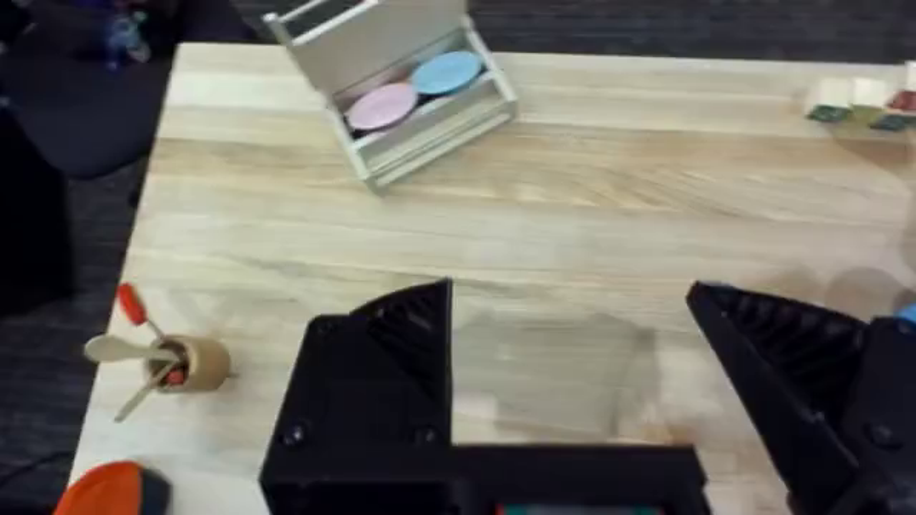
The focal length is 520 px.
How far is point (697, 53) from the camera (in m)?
1.52
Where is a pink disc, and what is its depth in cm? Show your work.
Pixel: (382, 108)
Endpoints: (348, 122), (415, 93)
Size in pixels = √((415 − 348)² + (122 − 93)²) = 73 px
Real size ≈ 8.0 cm
Distance from the camera = focal length × real size ÷ size in pixels = 520 × 8.0 ÷ 73 = 57.0 cm
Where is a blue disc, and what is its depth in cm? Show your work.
Pixel: (450, 70)
Endpoints: (416, 88), (477, 57)
Size in pixels = √((477 − 416)² + (88 − 57)²) = 68 px
Real size ≈ 7.5 cm
Distance from the camera = focal length × real size ÷ size in pixels = 520 × 7.5 ÷ 68 = 57.4 cm
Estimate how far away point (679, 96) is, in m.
0.57
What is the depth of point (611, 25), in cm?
158.6
